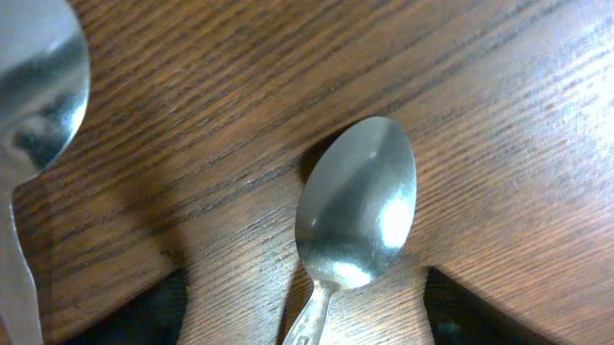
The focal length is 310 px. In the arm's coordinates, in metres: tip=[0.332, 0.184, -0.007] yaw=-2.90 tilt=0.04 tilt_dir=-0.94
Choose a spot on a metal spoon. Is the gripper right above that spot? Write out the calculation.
Metal spoon: pixel (43, 46)
Where the gripper would land: (305, 274)
Error right in the image ~ -0.059 m
Error up in the image ~ 0.067 m
Image right, in the arm's axes = (cos(yaw), sin(yaw)) = (cos(-2.90), sin(-2.90)) = (-0.971, -0.239)
Image up, in the arm's axes = (-sin(yaw), cos(yaw)) = (0.239, -0.971)
Move = error right * image right + error up * image up = -0.059 * (-0.971, -0.239) + 0.067 * (0.239, -0.971) = (0.073, -0.051) m
New position = tip + move = (0.332, 0.184) + (0.073, -0.051) = (0.405, 0.133) m
Distance to move = sqrt(0.073**2 + (-0.051)**2) = 0.089 m
Lined up (within 0.02 m)? 0.089 >= 0.02, so no
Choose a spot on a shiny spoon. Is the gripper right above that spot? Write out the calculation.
Shiny spoon: pixel (357, 204)
Where the gripper would land: (305, 274)
Error right in the image ~ 0.013 m
Error up in the image ~ 0.032 m
Image right, in the arm's axes = (cos(yaw), sin(yaw)) = (cos(-2.90), sin(-2.90)) = (-0.971, -0.239)
Image up, in the arm's axes = (-sin(yaw), cos(yaw)) = (0.239, -0.971)
Move = error right * image right + error up * image up = 0.013 * (-0.971, -0.239) + 0.032 * (0.239, -0.971) = (-0.005, -0.034) m
New position = tip + move = (0.332, 0.184) + (-0.005, -0.034) = (0.327, 0.150) m
Distance to move = sqrt((-0.005)**2 + (-0.034)**2) = 0.034 m
Lined up (within 0.02 m)? 0.034 >= 0.02, so no
